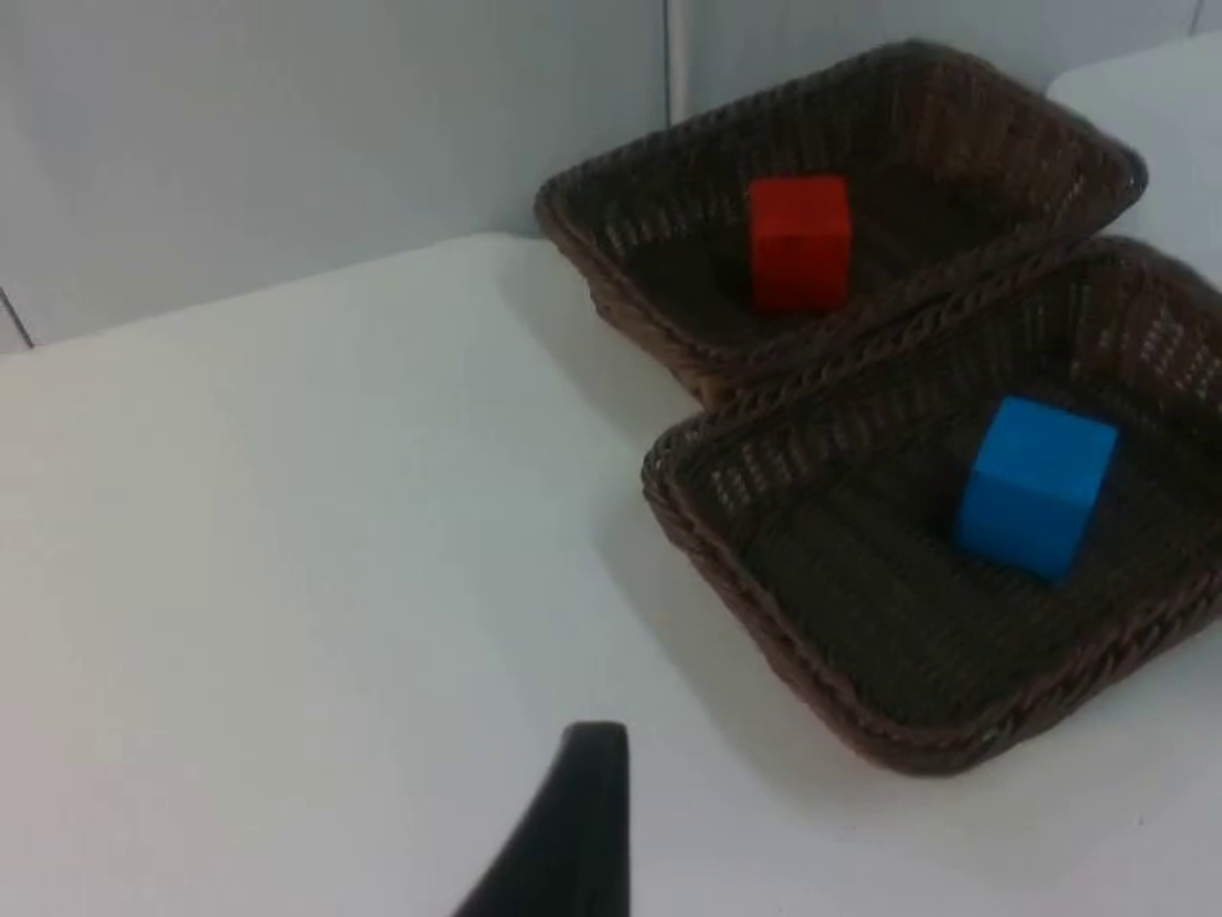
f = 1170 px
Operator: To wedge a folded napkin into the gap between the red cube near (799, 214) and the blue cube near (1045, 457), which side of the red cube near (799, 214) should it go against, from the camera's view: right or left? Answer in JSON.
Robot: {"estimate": "right"}
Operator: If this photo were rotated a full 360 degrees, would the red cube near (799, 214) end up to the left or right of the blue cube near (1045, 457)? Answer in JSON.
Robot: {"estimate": "left"}
